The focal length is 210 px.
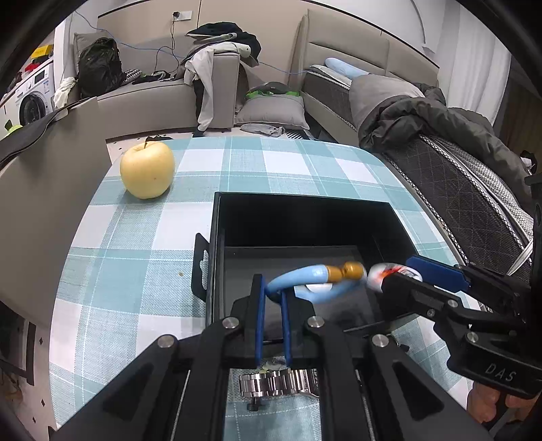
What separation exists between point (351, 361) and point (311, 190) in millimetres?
274

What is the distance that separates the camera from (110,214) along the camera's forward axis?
218 millimetres

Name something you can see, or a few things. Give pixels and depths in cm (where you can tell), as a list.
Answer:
- blue bangle (305, 276)
- black box (305, 203): 18.0 cm

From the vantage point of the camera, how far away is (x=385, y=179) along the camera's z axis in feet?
1.25

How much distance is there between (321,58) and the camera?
4.065 ft

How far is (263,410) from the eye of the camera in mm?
117

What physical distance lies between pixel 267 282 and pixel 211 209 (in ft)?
0.38

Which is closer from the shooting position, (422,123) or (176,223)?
(176,223)

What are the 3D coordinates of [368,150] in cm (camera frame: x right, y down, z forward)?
(37.5, -31.1, 69.3)

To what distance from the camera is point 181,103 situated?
948 mm

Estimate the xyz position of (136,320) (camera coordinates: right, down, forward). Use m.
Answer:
(-0.121, 0.080, 0.146)

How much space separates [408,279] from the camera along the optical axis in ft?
0.33

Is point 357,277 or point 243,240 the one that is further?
point 243,240

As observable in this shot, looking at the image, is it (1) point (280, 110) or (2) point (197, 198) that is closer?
(2) point (197, 198)

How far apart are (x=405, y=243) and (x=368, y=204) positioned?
54 millimetres

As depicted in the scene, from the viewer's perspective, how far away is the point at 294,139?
1.397ft

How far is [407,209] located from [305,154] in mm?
222

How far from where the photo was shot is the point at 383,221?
0.648ft
